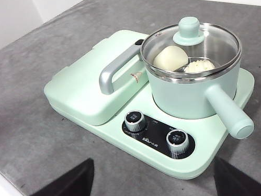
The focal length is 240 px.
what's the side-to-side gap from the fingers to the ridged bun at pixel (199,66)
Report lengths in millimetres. About 77 millimetres right.
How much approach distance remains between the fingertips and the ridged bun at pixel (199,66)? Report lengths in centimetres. Still 28.3 centimetres.
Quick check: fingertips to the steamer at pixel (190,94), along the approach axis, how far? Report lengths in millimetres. Around 232 millimetres to go.
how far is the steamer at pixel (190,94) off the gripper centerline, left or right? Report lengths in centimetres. Approximately 5.7 centimetres right.
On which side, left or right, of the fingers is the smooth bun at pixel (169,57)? Pretty sure it's right.
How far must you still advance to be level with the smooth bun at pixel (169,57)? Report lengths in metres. Still 0.305 metres.
